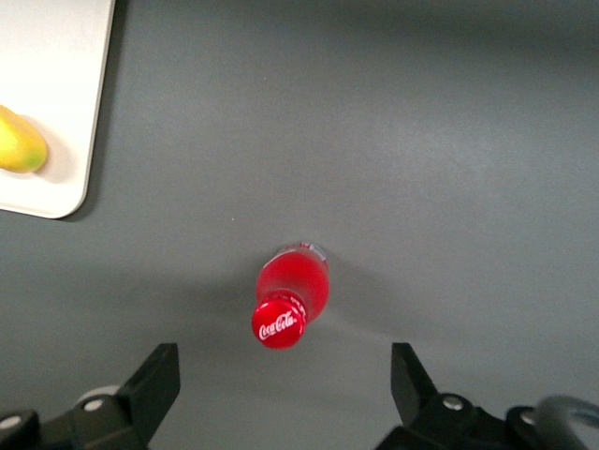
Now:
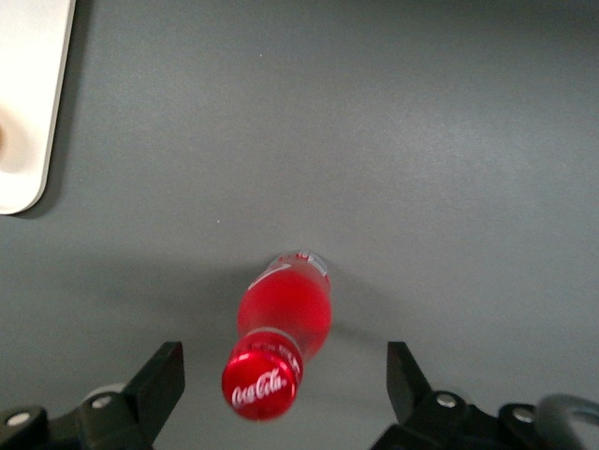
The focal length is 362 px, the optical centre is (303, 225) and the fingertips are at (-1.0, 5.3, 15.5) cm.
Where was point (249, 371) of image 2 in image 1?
[271, 314]
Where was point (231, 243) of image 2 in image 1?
[243, 237]
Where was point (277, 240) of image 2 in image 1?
[282, 234]
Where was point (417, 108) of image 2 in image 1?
[398, 119]
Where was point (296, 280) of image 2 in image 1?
[300, 260]
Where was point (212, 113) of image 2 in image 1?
[225, 128]
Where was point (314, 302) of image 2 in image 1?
[316, 276]
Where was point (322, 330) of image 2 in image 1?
[321, 300]
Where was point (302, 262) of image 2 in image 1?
[305, 248]
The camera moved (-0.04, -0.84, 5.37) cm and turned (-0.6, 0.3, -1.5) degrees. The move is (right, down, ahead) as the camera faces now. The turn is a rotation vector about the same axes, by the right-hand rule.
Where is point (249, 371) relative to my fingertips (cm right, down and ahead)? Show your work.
In image 1: (271, 314)
Lens distortion: small
Corrected for the turn = (271, 314) rotated by (0.6, -0.3, 1.5) degrees = (267, 309)
Disparity in y = 309 - 371 = -62 px
Pixels from centre = 309 - 225 = 84 px
Depth = (focal length × move down - pixels from centre × move ahead) / disparity = (362 × (-0.84) - 84 × 5.37) / (-62) = (-304.08 - 451.08) / (-62) = -755.16 / (-62) = 12.2 cm
Right of the camera = (x - centre x) × depth / focal length = (249 - 303) × 12.2 / 362 = -1.8 cm
Down from the camera = (y - centre y) × depth / focal length = (371 - 225) × 12.2 / 362 = 4.9 cm
Offset = (right, down, depth) - fingertips = (-1.8, 4.9, 12.2) - (-1.0, 5.3, 15.5) = (-0.8, -0.4, -3.3) cm
Between the fingers? maybe
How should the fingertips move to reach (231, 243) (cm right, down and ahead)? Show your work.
In image 1: (243, 237)
Lens distortion: small
Corrected for the turn = (243, 237) rotated by (0.6, -0.3, 1.5) degrees = (241, 232)
Disparity in y = 232 - 243 = -11 px
Pixels from centre = 232 - 225 = 7 px
Depth = (focal length × move down - pixels from centre × move ahead) / disparity = (362 × (-0.84) - 7 × 5.37) / (-11) = (-304.08 - 37.59) / (-11) = -341.67 / (-11) = 31.1 cm
Right of the camera = (x - centre x) × depth / focal length = (231 - 303) × 31.1 / 362 = -6.2 cm
Down from the camera = (y - centre y) × depth / focal length = (243 - 225) × 31.1 / 362 = 1.5 cm
Offset = (right, down, depth) - fingertips = (-6.2, 1.5, 31.1) - (-1.0, 5.3, 15.5) = (-5.2, -3.8, 15.6) cm
Between the fingers? no
